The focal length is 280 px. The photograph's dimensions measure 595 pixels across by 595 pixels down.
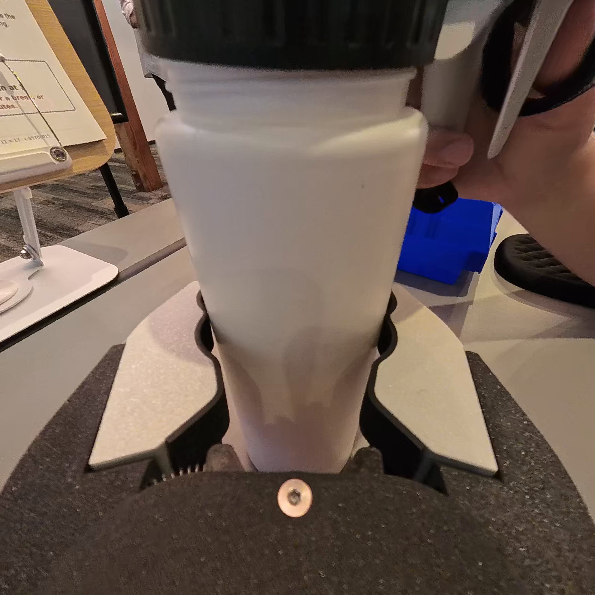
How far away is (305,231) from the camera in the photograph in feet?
0.206

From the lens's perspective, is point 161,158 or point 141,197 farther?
point 141,197

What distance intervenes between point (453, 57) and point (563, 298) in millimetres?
299

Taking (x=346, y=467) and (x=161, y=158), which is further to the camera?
(x=346, y=467)

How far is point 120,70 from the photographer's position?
2295mm

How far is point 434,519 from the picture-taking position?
4.7cm

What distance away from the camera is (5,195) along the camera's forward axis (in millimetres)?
2888

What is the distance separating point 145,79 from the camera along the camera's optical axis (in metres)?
4.049

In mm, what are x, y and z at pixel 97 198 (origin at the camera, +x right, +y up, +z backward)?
(-1914, 948, -2722)

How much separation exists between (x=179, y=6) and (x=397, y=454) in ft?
0.316

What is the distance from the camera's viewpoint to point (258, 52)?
0.045 meters

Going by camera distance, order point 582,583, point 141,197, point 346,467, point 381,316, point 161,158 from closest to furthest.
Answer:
point 582,583
point 161,158
point 381,316
point 346,467
point 141,197

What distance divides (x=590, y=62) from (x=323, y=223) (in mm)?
108

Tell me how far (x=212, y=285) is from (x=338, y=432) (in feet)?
0.280

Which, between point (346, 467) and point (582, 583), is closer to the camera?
point (582, 583)

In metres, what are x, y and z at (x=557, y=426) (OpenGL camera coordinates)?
(0.181, -0.090, -0.194)

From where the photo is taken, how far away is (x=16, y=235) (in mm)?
2127

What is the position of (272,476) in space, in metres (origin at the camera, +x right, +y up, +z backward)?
(-0.005, -0.033, -0.052)

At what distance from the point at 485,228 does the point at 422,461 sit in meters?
0.273

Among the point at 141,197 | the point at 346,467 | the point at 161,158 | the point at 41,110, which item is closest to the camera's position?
the point at 161,158

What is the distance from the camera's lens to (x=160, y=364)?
0.080 m

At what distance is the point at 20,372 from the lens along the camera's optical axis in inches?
9.34

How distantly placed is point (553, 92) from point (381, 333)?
0.342 ft
